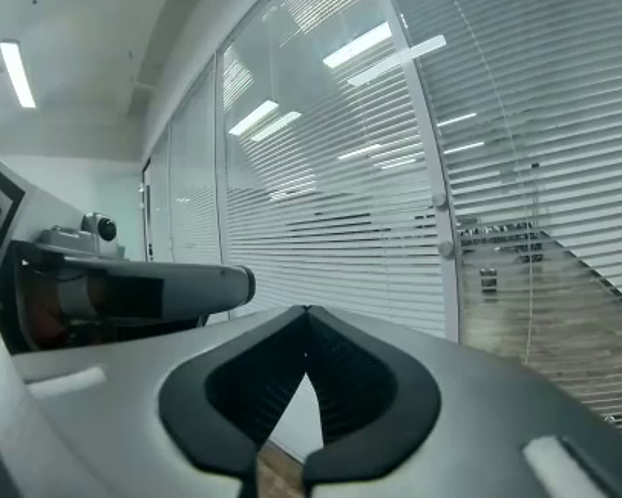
Q: Need depth of the point at (481,137) from the camera.
A: 33.6 cm.
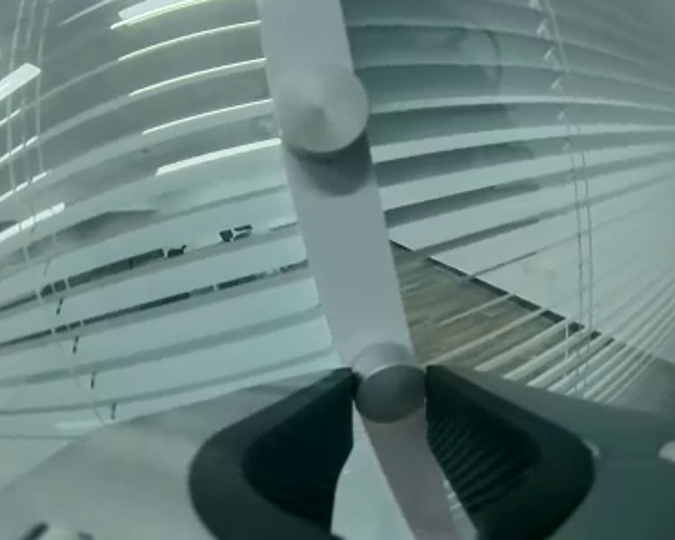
Q: Need depth of the point at (459,171) from the camera.
A: 12.7 cm.
